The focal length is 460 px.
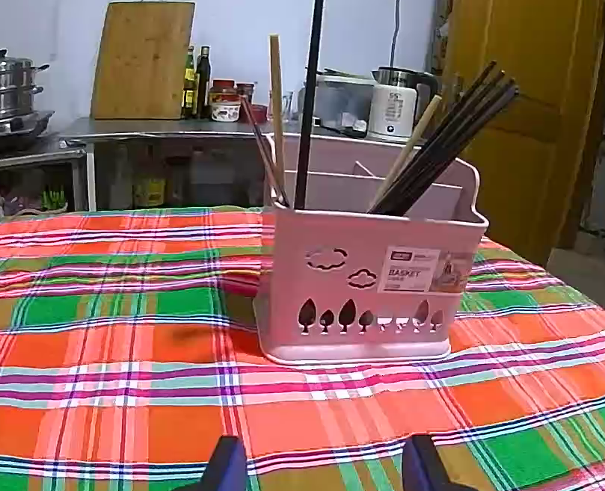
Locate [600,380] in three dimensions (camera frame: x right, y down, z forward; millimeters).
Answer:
(242, 99, 305)

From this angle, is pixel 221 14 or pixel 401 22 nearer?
pixel 221 14

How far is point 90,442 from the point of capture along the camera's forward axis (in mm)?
212

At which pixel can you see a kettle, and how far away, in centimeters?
(400, 103), 136.9 centimeters

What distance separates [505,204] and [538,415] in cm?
168.7

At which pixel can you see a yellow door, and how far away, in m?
(523, 54), 1.543 m

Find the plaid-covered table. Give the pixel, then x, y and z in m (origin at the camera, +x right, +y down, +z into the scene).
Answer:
(30, 413), at (-0.162, 0.091, 0.222)

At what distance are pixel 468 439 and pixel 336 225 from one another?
0.499 feet

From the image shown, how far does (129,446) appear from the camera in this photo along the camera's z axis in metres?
0.22

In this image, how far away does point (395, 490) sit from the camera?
0.21 meters

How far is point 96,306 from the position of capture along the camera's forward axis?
0.33 meters

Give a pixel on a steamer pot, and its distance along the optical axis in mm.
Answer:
(0, 96), 1091 mm

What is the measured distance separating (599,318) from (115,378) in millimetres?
451

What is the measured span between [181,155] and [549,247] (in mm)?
1707

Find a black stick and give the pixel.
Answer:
(310, 99)

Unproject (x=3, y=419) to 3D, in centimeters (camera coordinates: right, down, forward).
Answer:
(-17.7, 9.2, 21.3)

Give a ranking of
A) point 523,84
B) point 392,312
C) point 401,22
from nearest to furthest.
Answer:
point 392,312 → point 523,84 → point 401,22

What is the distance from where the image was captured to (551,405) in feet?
0.91

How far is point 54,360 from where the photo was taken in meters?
0.27

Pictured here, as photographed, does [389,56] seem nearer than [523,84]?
No

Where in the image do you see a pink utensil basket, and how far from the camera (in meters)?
(366, 294), 0.301 meters

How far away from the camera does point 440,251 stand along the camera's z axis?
11.67 inches

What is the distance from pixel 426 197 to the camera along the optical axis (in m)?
0.33
